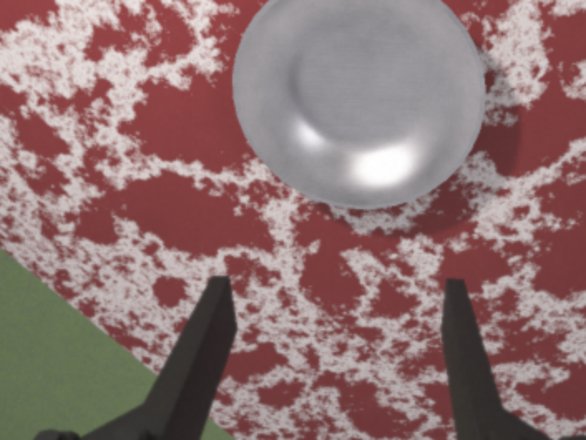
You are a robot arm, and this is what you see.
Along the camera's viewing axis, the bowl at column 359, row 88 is 323 millimeters out.
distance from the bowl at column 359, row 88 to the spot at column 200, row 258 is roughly 204 millimeters
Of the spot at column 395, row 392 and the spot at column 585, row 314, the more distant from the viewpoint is the spot at column 395, row 392.
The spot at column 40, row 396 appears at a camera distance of 2072 millimeters.
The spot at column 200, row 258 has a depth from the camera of 442 millimeters.
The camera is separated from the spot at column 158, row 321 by 497 millimeters.
